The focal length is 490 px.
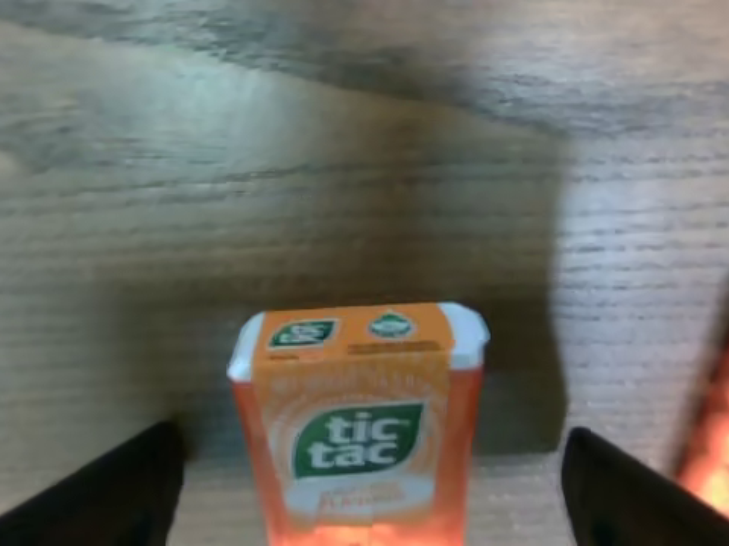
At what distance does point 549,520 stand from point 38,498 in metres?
0.098

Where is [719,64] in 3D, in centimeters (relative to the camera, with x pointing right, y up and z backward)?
(5.0, 2.9, -6.8)

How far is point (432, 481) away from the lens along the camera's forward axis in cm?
8.0

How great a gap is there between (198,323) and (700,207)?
0.275ft

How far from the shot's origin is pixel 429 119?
71mm

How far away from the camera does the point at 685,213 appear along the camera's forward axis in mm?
78

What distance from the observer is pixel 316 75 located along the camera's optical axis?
0.067 metres

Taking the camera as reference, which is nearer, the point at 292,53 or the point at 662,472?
the point at 292,53

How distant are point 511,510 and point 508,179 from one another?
7.4 centimetres

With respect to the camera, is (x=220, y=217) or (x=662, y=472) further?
(x=662, y=472)

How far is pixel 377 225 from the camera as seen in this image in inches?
3.04

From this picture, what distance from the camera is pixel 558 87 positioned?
0.227 ft

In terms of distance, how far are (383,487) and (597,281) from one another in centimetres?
4.9

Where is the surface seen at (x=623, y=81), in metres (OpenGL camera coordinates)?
(0.036, 0.027, -0.069)

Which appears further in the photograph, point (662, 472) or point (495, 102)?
point (662, 472)

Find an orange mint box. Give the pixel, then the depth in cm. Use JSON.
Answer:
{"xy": [359, 433], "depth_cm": 7.5}

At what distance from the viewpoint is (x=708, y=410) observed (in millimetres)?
95

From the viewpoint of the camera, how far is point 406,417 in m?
0.074
